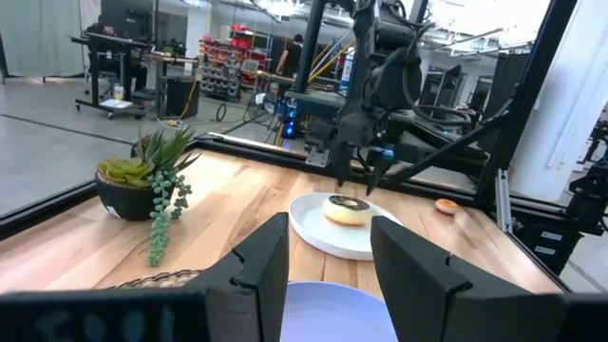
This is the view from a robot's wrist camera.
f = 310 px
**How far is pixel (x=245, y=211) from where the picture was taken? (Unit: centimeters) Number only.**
40.5

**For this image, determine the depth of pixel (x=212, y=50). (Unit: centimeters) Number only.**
400.8

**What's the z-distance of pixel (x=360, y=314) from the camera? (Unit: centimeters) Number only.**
27.0

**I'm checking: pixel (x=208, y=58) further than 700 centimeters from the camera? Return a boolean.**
False

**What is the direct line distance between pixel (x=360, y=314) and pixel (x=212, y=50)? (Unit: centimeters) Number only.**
431.6

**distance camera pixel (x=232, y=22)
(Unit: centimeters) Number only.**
396.8

